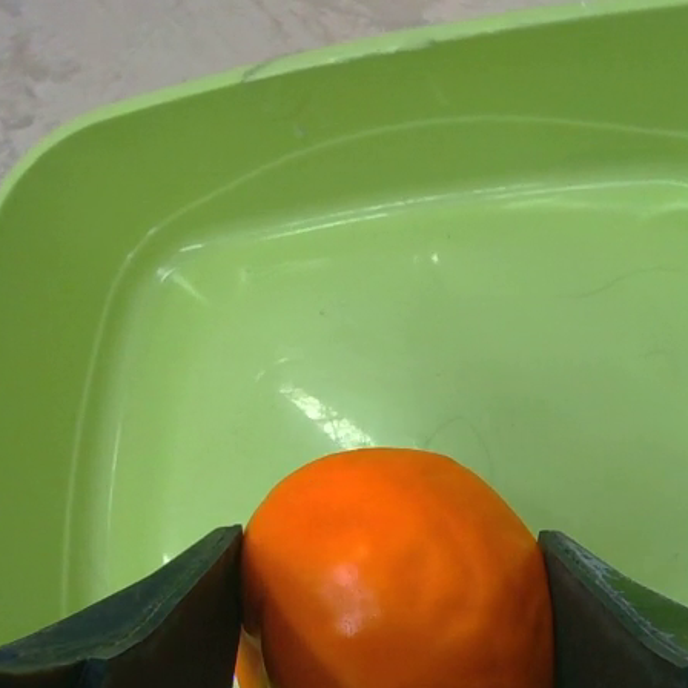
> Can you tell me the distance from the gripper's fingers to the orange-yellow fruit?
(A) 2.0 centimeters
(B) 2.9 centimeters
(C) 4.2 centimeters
C
